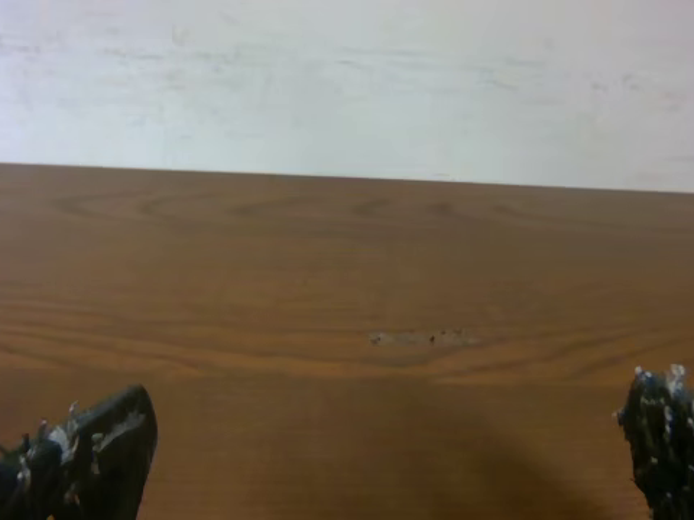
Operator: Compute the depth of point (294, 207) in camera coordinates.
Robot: around 539 mm
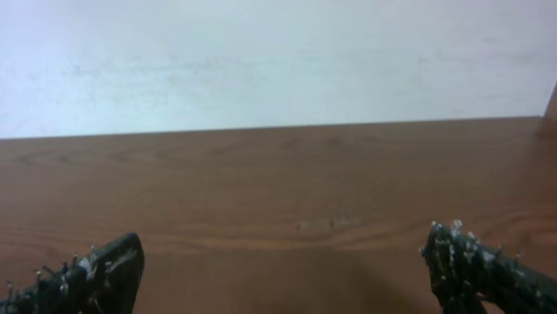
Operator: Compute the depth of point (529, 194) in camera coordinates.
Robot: around 386 mm
